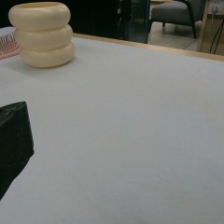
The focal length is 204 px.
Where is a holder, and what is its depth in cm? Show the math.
Location: (41, 35)
Opposite edges: (15, 38), (72, 32)
Span in the image = √((72 - 15)² + (38 - 32)²) = 57 px
Actual span ≈ 9.8 cm
Distance from the camera = focal length · actual span / span in the image = 204 · 9.8 / 57 = 35.1 cm
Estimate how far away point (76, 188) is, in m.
0.161
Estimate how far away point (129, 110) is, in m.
0.251
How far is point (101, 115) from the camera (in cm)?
24.4
